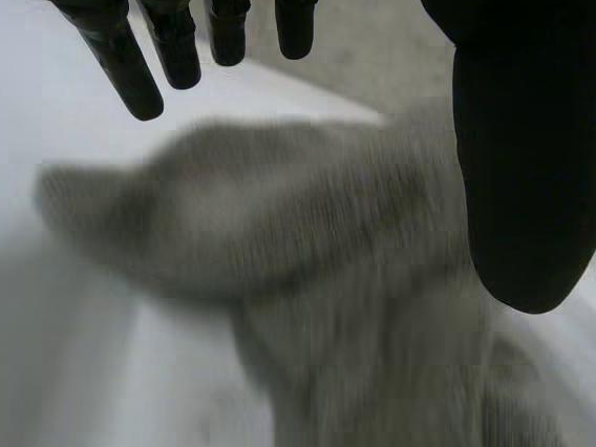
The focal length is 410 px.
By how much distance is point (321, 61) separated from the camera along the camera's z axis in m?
0.76

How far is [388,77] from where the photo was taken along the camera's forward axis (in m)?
0.80

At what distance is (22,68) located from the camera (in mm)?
354

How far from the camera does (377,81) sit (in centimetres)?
80.3

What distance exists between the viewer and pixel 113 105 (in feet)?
1.21

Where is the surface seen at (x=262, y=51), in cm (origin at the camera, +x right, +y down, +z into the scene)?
(-6.2, -30.7, 73.2)

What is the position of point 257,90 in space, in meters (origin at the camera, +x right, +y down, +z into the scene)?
(-0.058, -0.192, 0.595)

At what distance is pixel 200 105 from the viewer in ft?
1.49

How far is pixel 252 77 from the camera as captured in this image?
25.68 inches

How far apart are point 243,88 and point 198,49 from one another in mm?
139

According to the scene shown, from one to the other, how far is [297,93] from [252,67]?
0.316ft

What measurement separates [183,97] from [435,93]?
0.58m

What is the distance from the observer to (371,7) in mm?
719

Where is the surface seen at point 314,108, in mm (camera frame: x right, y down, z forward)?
(26, -182, 648)

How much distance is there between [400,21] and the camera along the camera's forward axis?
0.74m
